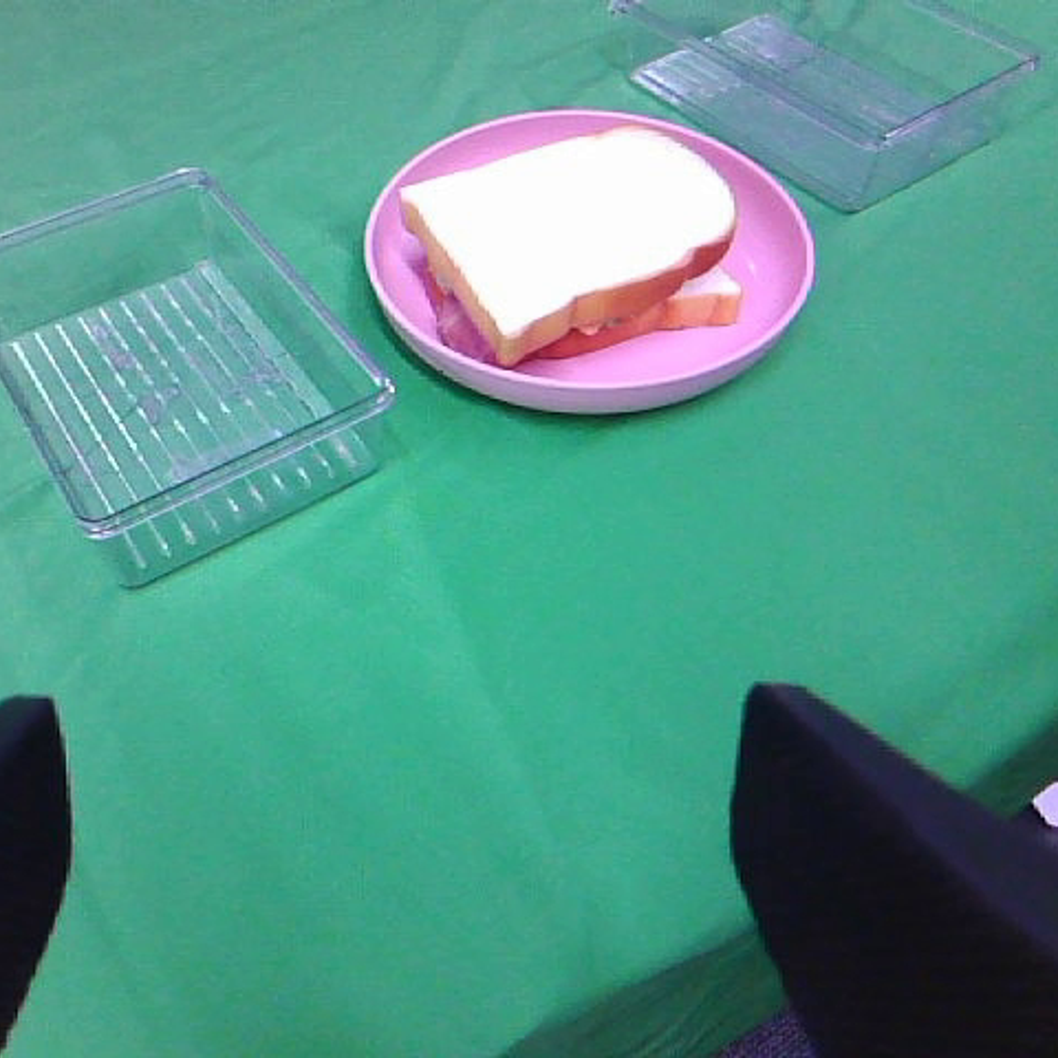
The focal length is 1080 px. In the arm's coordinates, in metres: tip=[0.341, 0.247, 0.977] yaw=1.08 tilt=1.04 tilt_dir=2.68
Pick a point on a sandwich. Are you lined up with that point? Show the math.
Sandwich: at (576, 241)
Where the gripper would land if lowered vertically: below the picture
Error right in the picture ≈ 0.077 m
Error up in the picture ≈ 0.340 m
Picture right, in the arm's axes = (cos(yaw), sin(yaw)) = (cos(1.08), sin(1.08)) = (0.471, 0.882)
Picture up, in the arm's axes = (-sin(yaw), cos(yaw)) = (-0.882, 0.471)
Move = error right × picture right + error up × picture up = 0.077 × (0.471, 0.882) + 0.340 × (-0.882, 0.471) = (-0.264, 0.228) m
Target = tip + move = (0.341, 0.247) + (-0.264, 0.228) = (0.077, 0.475) m
Length of the move = √((-0.264)² + 0.228²) = 0.349 m
Lined up (within 0.02 m)? 0.349 ≥ 0.02, so no
